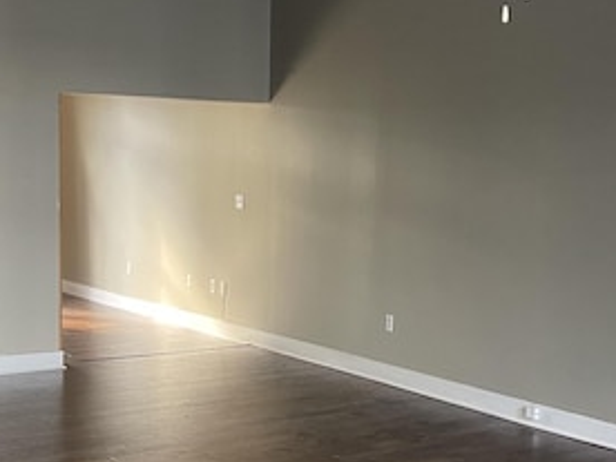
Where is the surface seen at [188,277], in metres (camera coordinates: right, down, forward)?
(-1.00, 0.39, 8.37)

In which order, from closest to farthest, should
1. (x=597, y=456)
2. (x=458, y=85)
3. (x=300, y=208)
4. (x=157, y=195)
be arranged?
1. (x=597, y=456)
2. (x=458, y=85)
3. (x=300, y=208)
4. (x=157, y=195)

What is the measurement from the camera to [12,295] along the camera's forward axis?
6.42 meters

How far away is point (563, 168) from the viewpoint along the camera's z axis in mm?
5386

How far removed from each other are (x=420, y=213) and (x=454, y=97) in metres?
0.74

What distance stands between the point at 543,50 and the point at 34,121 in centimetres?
317

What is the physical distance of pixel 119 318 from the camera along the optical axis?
875 centimetres

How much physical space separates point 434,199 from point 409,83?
753 mm

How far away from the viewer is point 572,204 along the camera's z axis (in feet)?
17.5

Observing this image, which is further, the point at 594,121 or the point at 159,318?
the point at 159,318

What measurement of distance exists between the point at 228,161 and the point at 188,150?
0.55 metres

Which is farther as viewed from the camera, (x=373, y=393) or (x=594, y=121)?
(x=373, y=393)

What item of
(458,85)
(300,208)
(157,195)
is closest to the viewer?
(458,85)

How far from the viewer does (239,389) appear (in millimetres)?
6205

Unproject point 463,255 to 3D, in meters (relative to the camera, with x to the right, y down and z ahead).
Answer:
(0.91, 0.15, 5.97)

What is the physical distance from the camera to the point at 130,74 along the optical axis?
6.85 m

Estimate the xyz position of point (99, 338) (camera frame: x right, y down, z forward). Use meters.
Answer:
(-1.62, 0.83, 7.74)

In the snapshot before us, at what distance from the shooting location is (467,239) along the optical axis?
5944 millimetres

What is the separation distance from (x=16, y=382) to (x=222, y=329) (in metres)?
2.15

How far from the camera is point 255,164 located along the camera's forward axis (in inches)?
302

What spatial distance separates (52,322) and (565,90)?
3.53m

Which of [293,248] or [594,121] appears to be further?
[293,248]

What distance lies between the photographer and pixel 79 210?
32.2 ft
